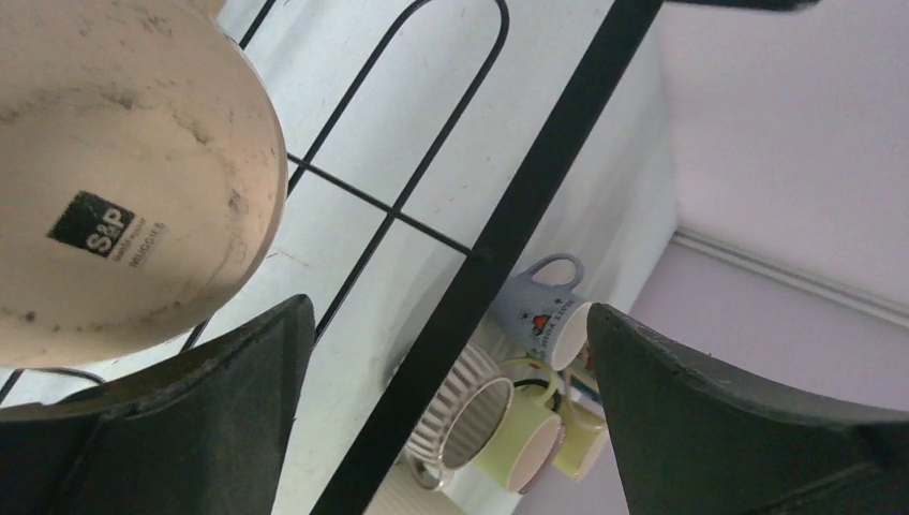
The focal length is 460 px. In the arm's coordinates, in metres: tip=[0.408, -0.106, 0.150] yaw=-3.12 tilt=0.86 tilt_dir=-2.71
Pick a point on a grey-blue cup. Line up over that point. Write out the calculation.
Grey-blue cup: pixel (538, 310)
Where the gripper would land: (251, 193)
Error right in the picture ≈ 0.194 m
Error up in the picture ≈ -0.159 m
Picture right, in the arm's axes = (cos(yaw), sin(yaw)) = (cos(-3.12), sin(-3.12)) = (-1.000, -0.022)
Picture up, in the arm's axes = (-sin(yaw), cos(yaw)) = (0.022, -1.000)
Move = error right * picture right + error up * picture up = 0.194 * (-1.000, -0.022) + (-0.159) * (0.022, -1.000) = (-0.197, 0.155) m
Target = tip + move = (0.408, -0.106) + (-0.197, 0.155) = (0.211, 0.049) m
Length of the move = sqrt((-0.197)^2 + 0.155^2) = 0.251 m
Lined up to begin with (within 0.02 m)? 0.251 >= 0.02, so no
